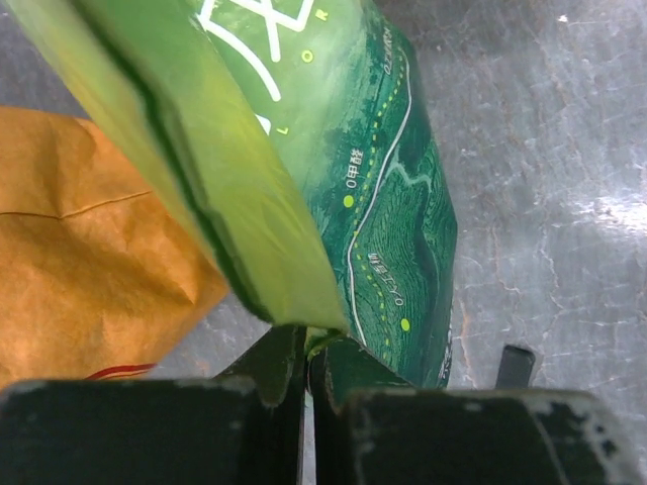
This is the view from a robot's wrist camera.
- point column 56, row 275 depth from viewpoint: 10.7 in
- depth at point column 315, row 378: 3.0 in
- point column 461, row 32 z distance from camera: 11.3 in
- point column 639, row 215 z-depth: 11.1 in
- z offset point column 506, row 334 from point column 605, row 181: 1.9 in
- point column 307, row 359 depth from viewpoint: 3.6 in
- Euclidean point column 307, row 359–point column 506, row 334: 11.1 in
